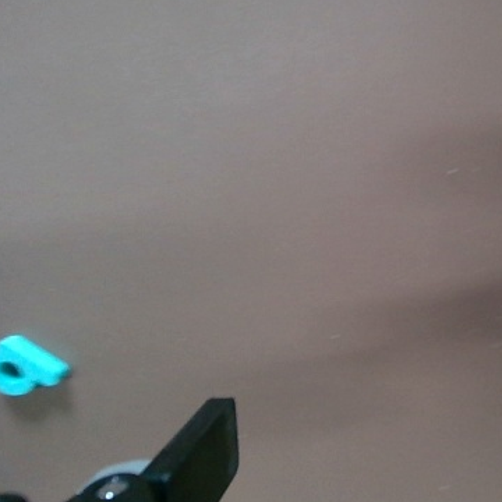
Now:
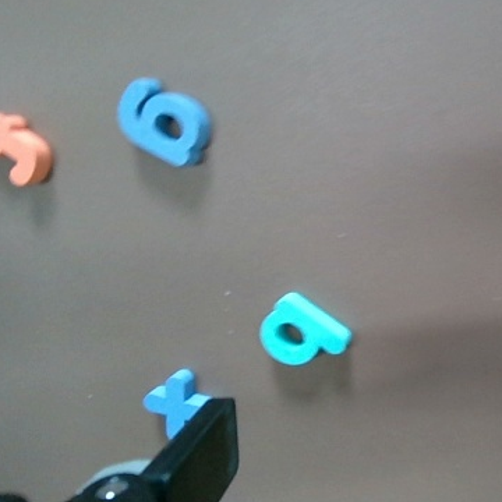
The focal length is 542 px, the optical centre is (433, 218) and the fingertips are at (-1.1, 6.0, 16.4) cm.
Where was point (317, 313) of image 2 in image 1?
[33, 352]
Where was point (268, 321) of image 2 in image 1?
out of view
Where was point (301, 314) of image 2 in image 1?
[16, 354]
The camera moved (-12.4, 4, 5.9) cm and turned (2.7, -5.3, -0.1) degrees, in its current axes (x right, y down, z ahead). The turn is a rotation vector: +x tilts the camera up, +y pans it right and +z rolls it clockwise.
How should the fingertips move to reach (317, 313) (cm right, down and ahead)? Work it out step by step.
Match in image 1: (33, 352)
Lens distortion: small
Without the rotation = (33, 352) rotated by (-2.7, 5.3, 0.1) degrees = (101, 370)
Shift in x = 101 - 317 = -216 px
Pixels from centre = 101 - 433 = -332 px
Depth = (focal length × move right - pixels from centre × move ahead) / shift = (542 × (-12.4) - (-332) × 5.9) / (-216) = (-6720.8 - (-1958.8)) / (-216) = -4762 / (-216) = 22.0 cm
Right of the camera = (x - centre x) × depth / focal length = (317 - 433) × 22.0 / 542 = -4.7 cm
Down from the camera = (y - centre y) × depth / focal length = (313 - 218) × 22.0 / 542 = 3.9 cm
From the fingertips = (right, down, depth) - fingertips = (-4.7, 3.9, 22.0) - (-1.1, 6.0, 16.4) = (-3.6, -2.1, 5.6) cm
Would closing now pinch that exact spot? no
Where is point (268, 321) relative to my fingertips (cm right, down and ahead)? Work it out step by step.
Match in image 1: out of view, so can't triangulate
Depth ≈ 21.4 cm
Right of the camera = (x - centre x) × depth / focal length = (268 - 433) × 21.4 / 542 = -6.5 cm
Down from the camera = (y - centre y) × depth / focal length = (321 - 218) × 21.4 / 542 = 4.1 cm
From the fingertips = (right, down, depth) - fingertips = (-6.5, 4.1, 21.4) - (-1.1, 6.0, 16.4) = (-5.4, -1.9, 5.0) cm
Would closing now pinch that exact spot? no
